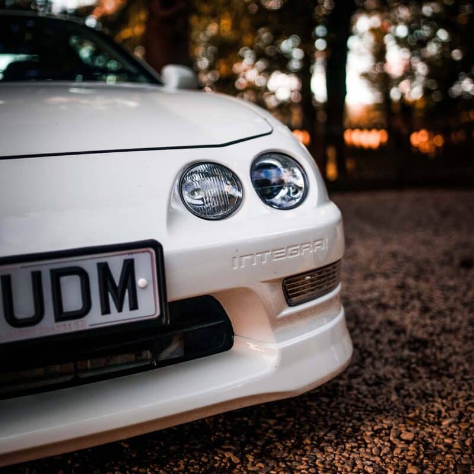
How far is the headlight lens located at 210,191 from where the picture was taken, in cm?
122.0cm.
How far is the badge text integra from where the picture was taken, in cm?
119.5cm.
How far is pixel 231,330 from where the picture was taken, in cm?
120.6cm.
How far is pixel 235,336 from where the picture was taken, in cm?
120.3cm.
